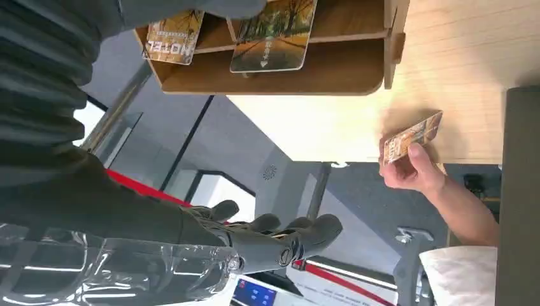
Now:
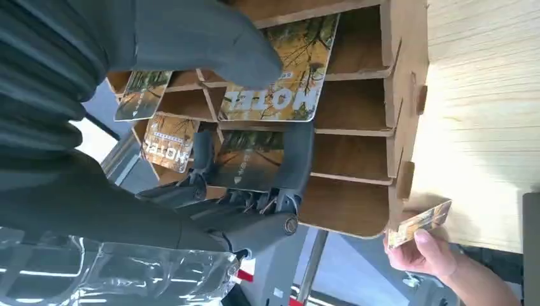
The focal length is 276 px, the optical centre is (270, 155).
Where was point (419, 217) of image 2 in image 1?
[413, 130]
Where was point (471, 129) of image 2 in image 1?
[459, 20]
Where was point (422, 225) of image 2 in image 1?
[415, 139]
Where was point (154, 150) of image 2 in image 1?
[158, 49]
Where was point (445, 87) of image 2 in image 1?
out of view
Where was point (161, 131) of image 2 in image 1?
[164, 29]
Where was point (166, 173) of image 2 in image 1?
[171, 77]
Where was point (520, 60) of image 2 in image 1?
out of view
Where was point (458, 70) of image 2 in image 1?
out of view
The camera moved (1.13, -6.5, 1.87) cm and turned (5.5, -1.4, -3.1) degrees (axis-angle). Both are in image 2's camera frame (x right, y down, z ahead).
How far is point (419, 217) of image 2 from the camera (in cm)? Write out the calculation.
Match in image 1: (413, 130)
Lens distortion: small
Without the rotation = (413, 130) rotated by (-5.5, 1.4, 3.1) degrees = (422, 164)
Disparity in y = 164 − 217 = -53 px
Pixels from centre = 164 − 155 = 9 px
Depth = (focal length × move down − pixels from centre × move ahead) / disparity = (276 × (-6.5) − 9 × 1.87) / (-53) = (-1794 − 16.83) / (-53) = -1810.83 / (-53) = 34.2 cm
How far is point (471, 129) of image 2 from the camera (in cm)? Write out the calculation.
Match in image 1: (459, 20)
Lens distortion: small
Without the rotation = (459, 20) rotated by (-5.5, 1.4, 3.1) degrees = (468, 60)
Disparity in y = 60 − 129 = -69 px
Pixels from centre = 60 − 155 = -95 px
Depth = (focal length × move down − pixels from centre × move ahead) / disparity = (276 × (-6.5) − (-95) × 1.87) / (-69) = (-1794 − (-177.65)) / (-69) = -1616.35 / (-69) = 23.4 cm
